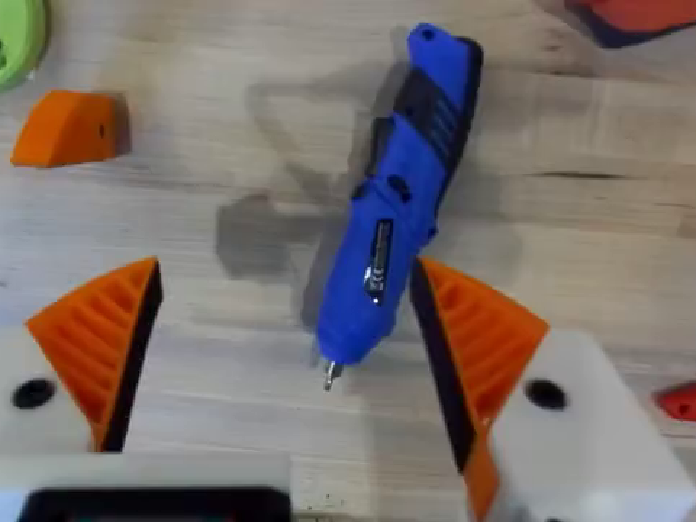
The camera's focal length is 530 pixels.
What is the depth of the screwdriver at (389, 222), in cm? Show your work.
Actual span ≈ 19.9 cm
Edge pixels: (343, 365), (452, 34)
Span in the image = √((452 - 343)² + (365 - 34)²) = 348 px
Depth = focal length × actual span / span in the image = 530 × 19.9 / 348 = 30.3 cm
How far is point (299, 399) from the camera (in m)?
0.376
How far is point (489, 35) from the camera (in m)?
0.316
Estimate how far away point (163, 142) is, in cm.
33.9
